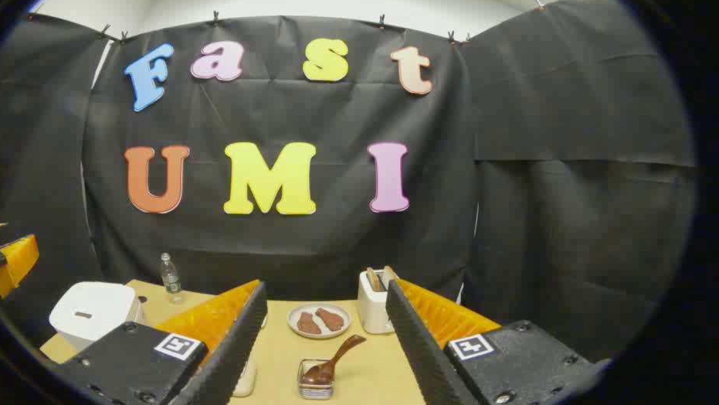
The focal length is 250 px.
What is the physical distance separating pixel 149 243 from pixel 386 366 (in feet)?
3.210

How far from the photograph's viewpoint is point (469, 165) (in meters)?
1.063

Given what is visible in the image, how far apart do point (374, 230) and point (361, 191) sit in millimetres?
187

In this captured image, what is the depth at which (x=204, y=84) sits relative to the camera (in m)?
0.765

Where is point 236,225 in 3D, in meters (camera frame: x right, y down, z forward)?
(-0.463, 0.104, 0.860)

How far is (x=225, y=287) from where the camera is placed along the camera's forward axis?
0.850 meters

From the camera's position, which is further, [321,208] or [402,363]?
[321,208]

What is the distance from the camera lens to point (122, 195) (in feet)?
2.131

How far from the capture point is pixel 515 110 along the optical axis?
0.802 meters

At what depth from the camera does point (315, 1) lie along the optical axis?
0.848 metres

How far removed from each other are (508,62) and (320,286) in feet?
4.456

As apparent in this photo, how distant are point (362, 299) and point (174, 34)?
154.1cm

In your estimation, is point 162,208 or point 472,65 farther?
point 472,65

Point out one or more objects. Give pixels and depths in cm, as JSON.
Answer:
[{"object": "wooden spoon", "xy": [331, 362], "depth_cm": 40.5}]

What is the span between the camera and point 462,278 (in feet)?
3.705

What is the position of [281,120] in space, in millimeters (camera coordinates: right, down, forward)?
(-299, -362, 889)

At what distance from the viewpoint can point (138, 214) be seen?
694 mm

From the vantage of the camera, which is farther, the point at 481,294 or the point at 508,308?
the point at 481,294
